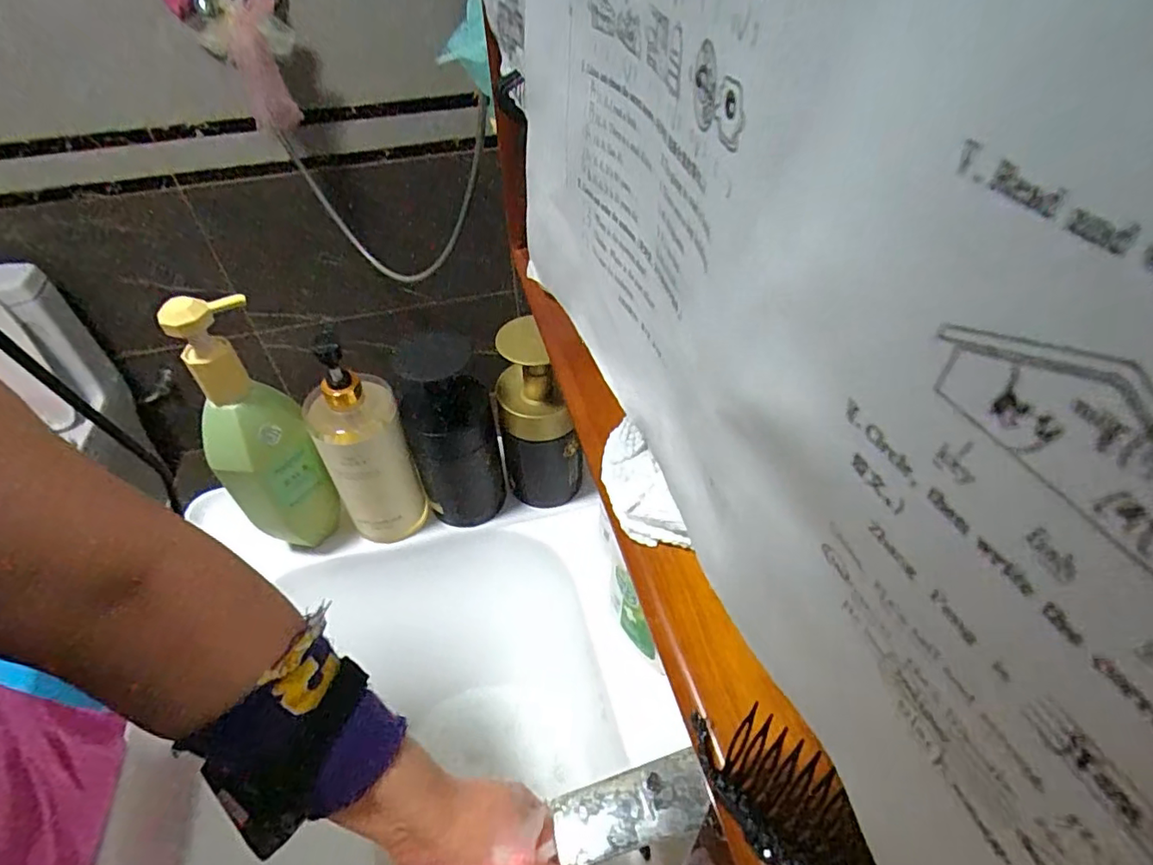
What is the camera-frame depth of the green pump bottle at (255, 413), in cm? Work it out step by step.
Opposite edges: (193, 296), (303, 548)
Actual size across the line of sight ≈ 23.2 cm
Size in the image = √((303 - 193)² + (548 - 296)²) = 275 px
Focal length ≈ 560 px
Distance = focal length × actual size / size in the image = 560 × 23.2 / 275 = 47.2 cm
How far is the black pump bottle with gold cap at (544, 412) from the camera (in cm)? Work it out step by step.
Opposite edges: (518, 316), (553, 508)
Actual size across the line of sight ≈ 18.9 cm
Size in the image = √((553 - 518)² + (508 - 316)²) = 195 px
Distance = focal length × actual size / size in the image = 560 × 18.9 / 195 = 54.3 cm
